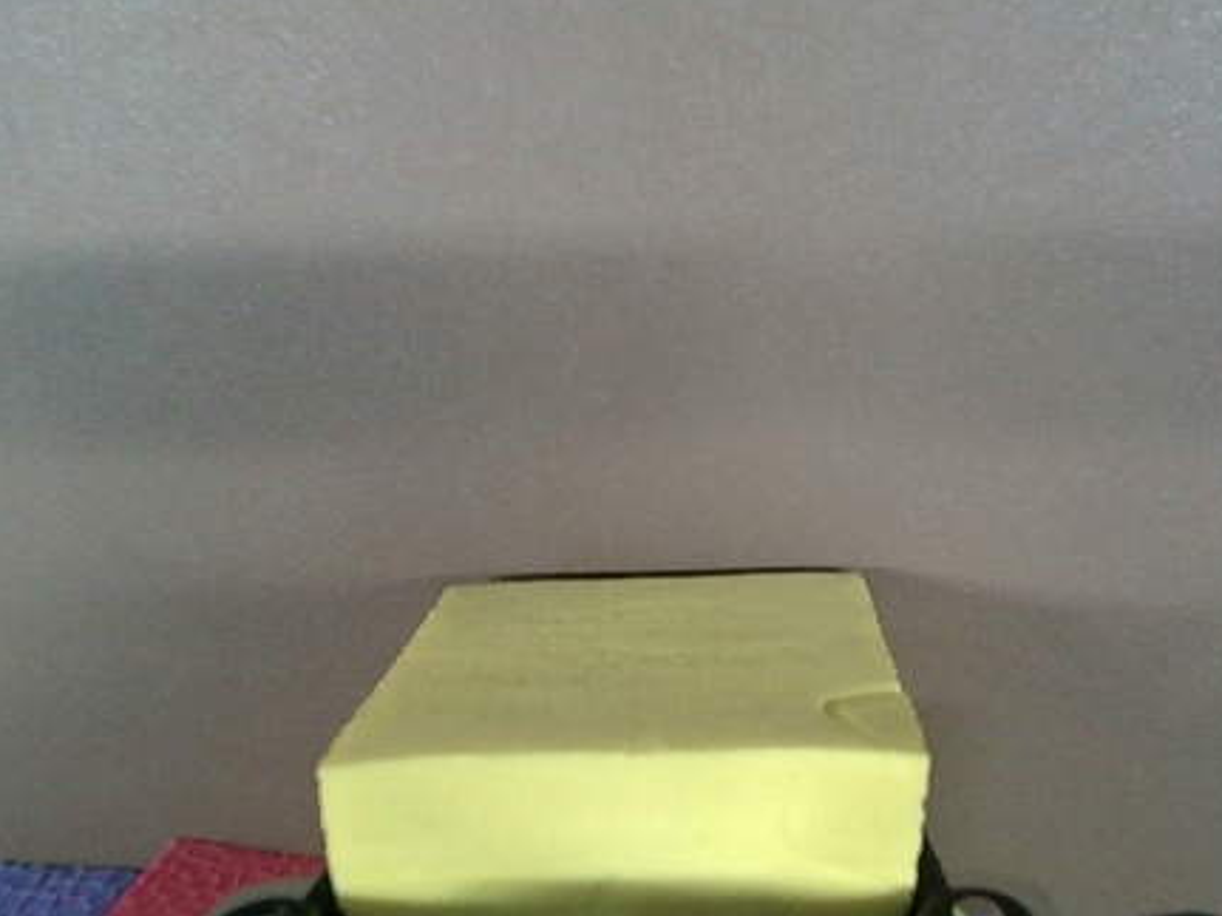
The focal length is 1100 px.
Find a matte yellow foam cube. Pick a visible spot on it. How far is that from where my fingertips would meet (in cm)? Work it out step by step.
Where the fingertips would meet: pixel (649, 801), depth ≈ 16.4 cm
Matte yellow foam cube: pixel (622, 806), depth ≈ 11.5 cm
Forward = object depth − fingertip depth = 11.5 − 16.4 = -4.9 cm
Right of the fingertips ≈ 0.0 cm
Down from the fingertips ≈ -1.7 cm
Straight-line distance = √(forward² + right² + down²) = √((-4.9)² + 0.0² + (-1.7)²) = 5.2 cm
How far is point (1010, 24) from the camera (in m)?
0.153
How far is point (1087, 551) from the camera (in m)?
0.168
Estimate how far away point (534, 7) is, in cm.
15.6
